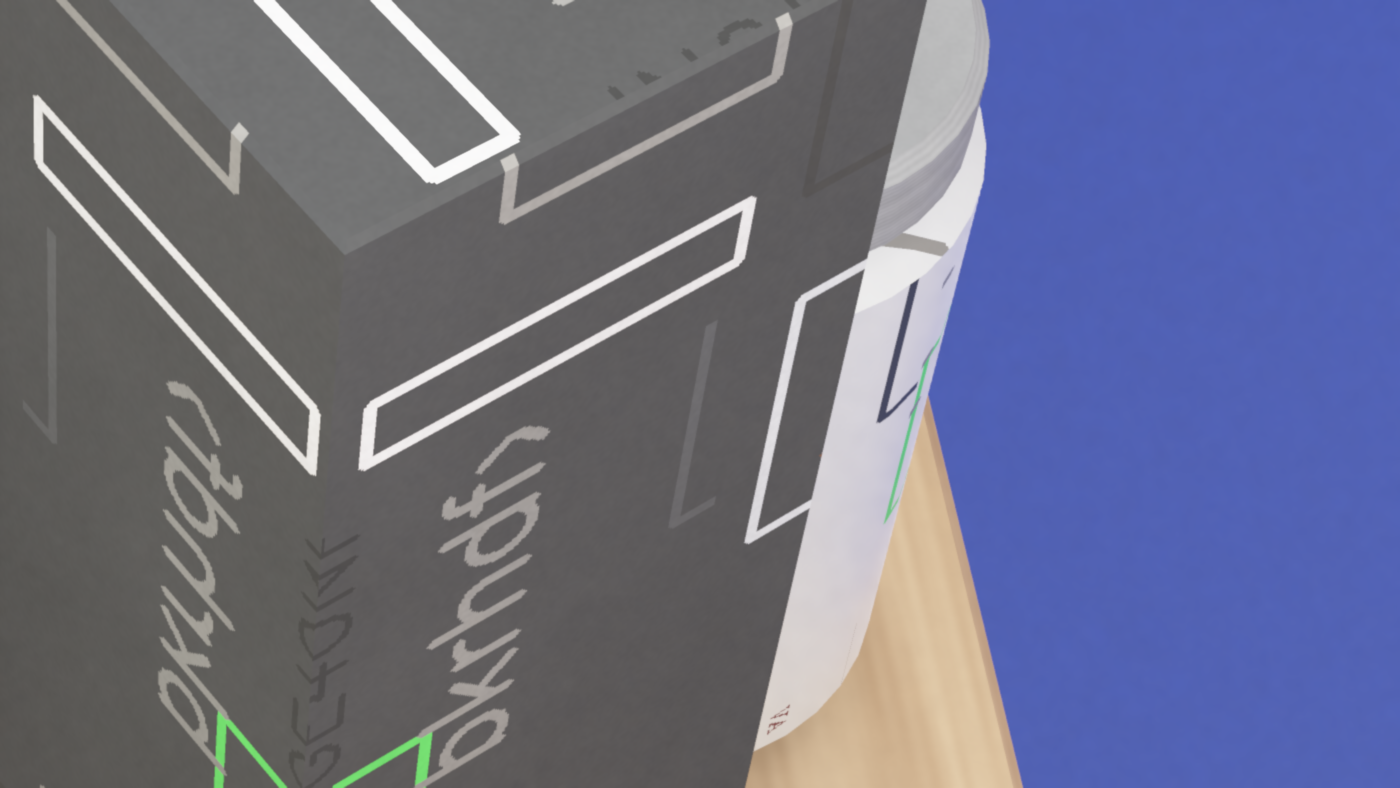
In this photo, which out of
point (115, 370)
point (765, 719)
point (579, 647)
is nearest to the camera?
point (115, 370)

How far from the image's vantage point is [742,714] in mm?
474

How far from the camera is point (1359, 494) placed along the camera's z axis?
4.665 feet

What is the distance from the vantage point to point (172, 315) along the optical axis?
385 millimetres

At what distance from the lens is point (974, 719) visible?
0.572 meters

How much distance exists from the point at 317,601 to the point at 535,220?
0.153 feet

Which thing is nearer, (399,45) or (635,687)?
(399,45)

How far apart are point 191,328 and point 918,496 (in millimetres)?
229

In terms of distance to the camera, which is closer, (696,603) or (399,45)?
(399,45)

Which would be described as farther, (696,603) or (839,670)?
(839,670)

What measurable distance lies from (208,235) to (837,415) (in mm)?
146

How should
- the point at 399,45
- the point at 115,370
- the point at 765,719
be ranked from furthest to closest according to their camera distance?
the point at 765,719
the point at 115,370
the point at 399,45

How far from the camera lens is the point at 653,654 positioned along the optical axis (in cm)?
44.6

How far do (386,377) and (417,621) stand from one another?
4.4cm

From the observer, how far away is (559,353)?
0.386 m

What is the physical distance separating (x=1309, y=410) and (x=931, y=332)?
37.56 inches

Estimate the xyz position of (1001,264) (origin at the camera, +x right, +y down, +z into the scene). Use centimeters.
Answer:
(10.8, -4.6, 146.8)

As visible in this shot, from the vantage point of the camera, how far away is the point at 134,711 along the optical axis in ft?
1.451

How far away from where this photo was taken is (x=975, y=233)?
1476 millimetres

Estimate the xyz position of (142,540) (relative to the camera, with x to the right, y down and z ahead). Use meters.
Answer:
(-0.057, 0.015, 0.417)

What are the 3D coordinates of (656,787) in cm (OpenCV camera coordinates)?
(-0.5, 4.5, 47.2)

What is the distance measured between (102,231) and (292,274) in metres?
0.037

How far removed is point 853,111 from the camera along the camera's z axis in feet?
1.283
